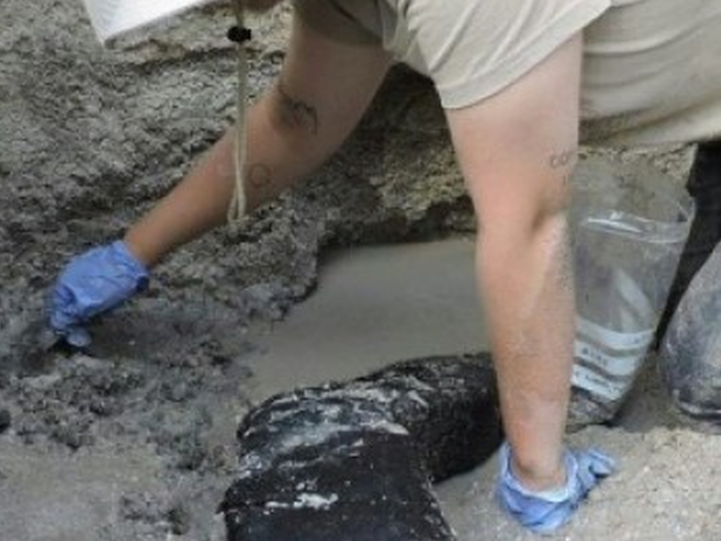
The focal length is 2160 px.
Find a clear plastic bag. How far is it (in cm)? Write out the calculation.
Pixel: (620, 276)
Edge pixels: (597, 421), (637, 164)
Apparent size = √((637 − 597)² + (421 − 164)²) = 260 px
True size ≈ 27.3 cm
Depth = focal length × true size / apparent size = 2160 × 27.3 / 260 = 226.8 cm
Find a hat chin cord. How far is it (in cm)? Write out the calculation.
Pixel: (241, 121)
Edge pixels: (239, 224), (241, 5)
Apparent size = √((241 − 239)² + (224 − 5)²) = 219 px
True size ≈ 20.6 cm
Depth = focal length × true size / apparent size = 2160 × 20.6 / 219 = 203.2 cm
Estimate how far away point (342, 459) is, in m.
1.854
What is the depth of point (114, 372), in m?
2.221
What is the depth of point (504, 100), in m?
1.794
